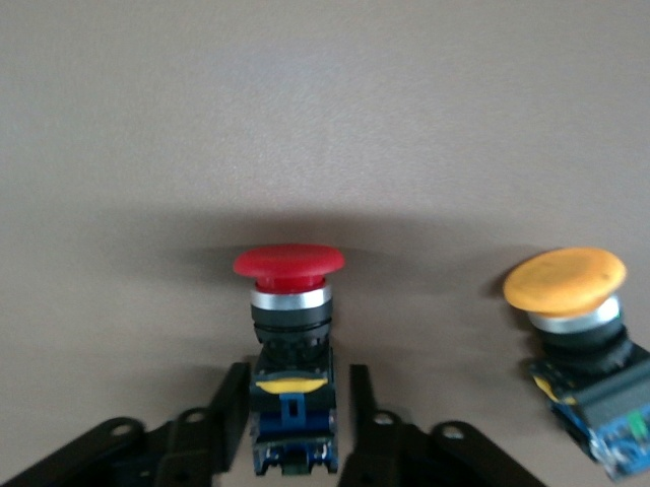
- In this picture, how far from the camera is the red-capped button, in millimeters?
- Around 131 mm
- In the wrist-mounted camera's frame, is an up or a down shift needed to point at the red-capped button?
- Up
